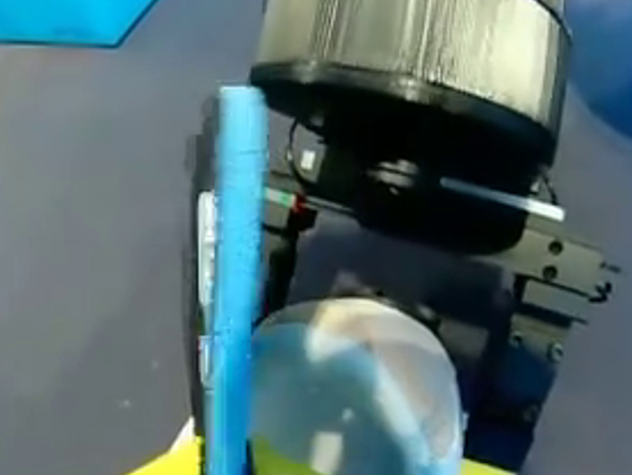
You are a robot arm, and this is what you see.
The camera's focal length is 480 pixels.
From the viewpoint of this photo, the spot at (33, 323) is 252 millimeters away.
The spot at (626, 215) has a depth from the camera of 221 millimeters.
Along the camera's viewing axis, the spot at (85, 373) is 233 millimeters out.
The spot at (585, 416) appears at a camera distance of 186 millimeters.
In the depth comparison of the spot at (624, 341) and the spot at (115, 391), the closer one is the spot at (624, 341).
